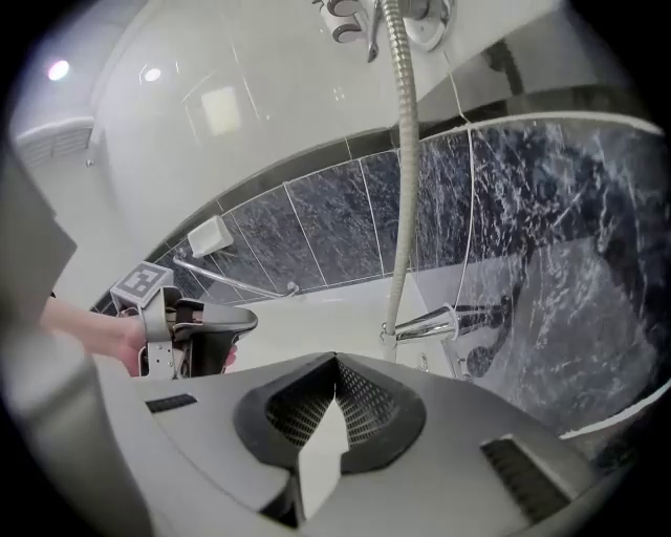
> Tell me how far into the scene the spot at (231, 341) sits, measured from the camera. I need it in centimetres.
17.8
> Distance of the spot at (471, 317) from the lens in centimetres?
19.4
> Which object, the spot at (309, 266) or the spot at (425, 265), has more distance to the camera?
spot at (309, 266)
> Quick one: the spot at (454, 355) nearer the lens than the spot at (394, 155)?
Yep
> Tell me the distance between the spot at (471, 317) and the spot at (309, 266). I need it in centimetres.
51.2
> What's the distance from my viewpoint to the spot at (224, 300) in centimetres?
76.1
